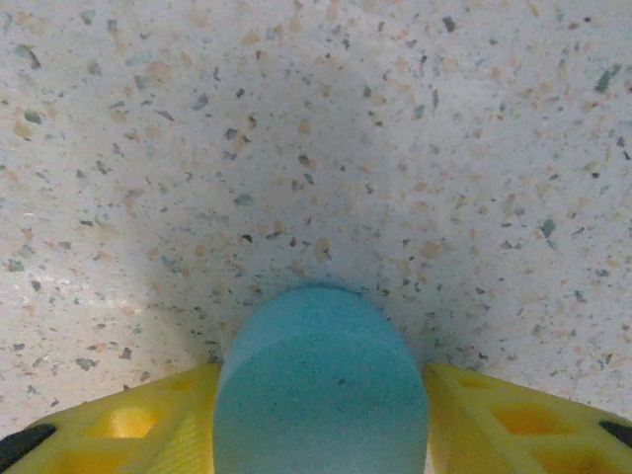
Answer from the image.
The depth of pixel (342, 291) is nine centimetres.
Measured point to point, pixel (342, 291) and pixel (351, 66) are five centimetres apart.
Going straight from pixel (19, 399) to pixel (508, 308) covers twelve centimetres.
